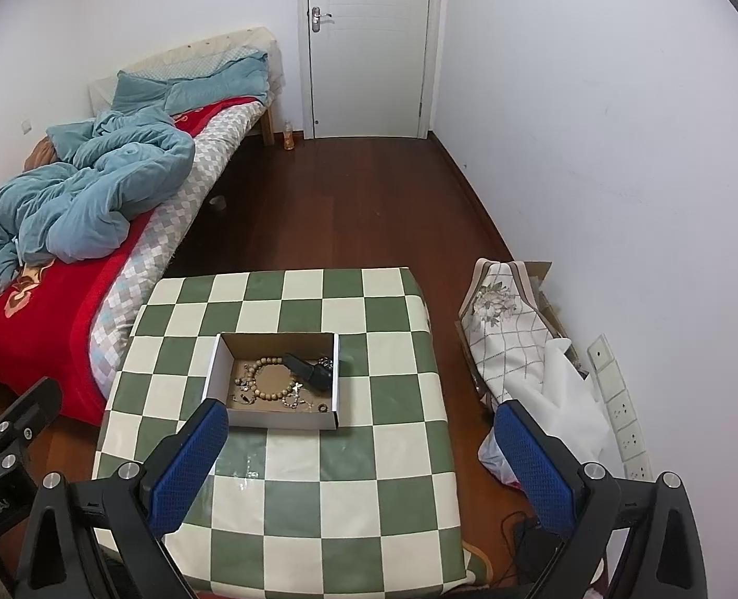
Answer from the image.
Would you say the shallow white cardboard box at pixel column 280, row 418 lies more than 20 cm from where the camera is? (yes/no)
yes

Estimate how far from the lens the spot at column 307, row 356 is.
I'd estimate 48.9 cm.

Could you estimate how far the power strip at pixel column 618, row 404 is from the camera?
That's 61.3 cm.

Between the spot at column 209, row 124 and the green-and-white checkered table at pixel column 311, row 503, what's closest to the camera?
Pretty sure it's the green-and-white checkered table at pixel column 311, row 503.

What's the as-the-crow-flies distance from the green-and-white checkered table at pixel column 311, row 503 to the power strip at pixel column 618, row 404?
About 77.2 cm, straight-line.

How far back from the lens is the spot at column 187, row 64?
The spot at column 187, row 64 sits about 149.1 cm away.

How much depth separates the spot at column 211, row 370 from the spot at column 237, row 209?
It's 115.5 cm farther away.

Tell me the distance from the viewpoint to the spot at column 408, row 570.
About 29.4 cm.

